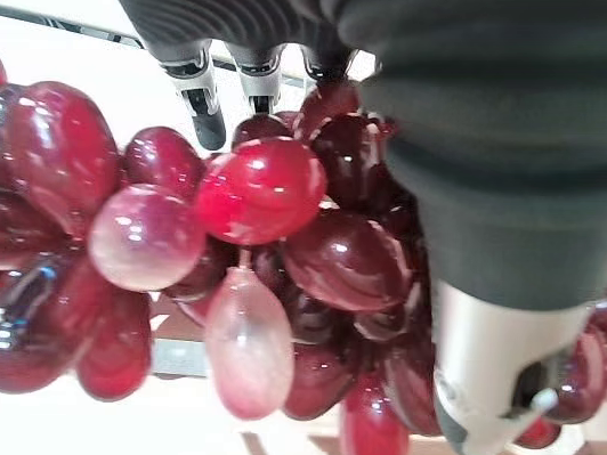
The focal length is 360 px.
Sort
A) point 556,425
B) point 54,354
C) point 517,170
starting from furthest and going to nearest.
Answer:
point 556,425 > point 54,354 > point 517,170

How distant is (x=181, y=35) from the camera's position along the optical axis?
0.091 m

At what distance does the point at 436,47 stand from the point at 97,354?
0.323 ft

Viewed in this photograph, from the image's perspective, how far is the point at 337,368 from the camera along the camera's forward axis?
0.100m

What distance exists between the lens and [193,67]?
0.116 metres

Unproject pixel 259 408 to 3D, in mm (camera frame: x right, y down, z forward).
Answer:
(-11, 45, 88)

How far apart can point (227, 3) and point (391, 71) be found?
0.143 feet

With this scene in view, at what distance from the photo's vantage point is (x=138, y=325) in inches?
3.75

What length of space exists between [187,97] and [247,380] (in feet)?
0.355

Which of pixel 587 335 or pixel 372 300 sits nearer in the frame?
pixel 372 300

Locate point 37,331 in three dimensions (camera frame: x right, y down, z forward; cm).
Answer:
(-5.9, 2.3, 7.7)

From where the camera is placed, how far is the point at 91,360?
89 millimetres

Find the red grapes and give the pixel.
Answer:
[252, 185]

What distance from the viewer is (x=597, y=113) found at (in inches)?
1.82

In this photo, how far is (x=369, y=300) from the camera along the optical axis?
0.276ft

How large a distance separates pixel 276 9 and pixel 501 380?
0.089 m

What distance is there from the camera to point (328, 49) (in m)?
0.104

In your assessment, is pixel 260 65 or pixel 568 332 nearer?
pixel 568 332
